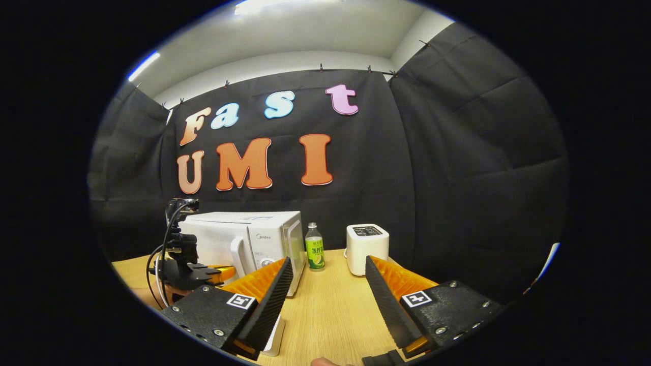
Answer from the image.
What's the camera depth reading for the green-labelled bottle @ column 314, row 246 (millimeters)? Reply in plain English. I'd estimate 508 mm.
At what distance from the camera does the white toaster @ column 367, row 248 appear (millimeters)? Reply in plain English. Depth: 423 mm.
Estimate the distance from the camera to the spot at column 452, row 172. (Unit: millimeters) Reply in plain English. Somewhere near 562 mm.
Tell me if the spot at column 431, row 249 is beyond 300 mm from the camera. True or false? true
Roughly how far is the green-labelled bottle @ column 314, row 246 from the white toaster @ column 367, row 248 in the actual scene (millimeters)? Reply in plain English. Looks like 181 mm.
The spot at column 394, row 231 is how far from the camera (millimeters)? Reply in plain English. Close to 793 mm.
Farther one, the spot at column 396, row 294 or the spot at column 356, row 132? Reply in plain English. The spot at column 356, row 132 is further away.
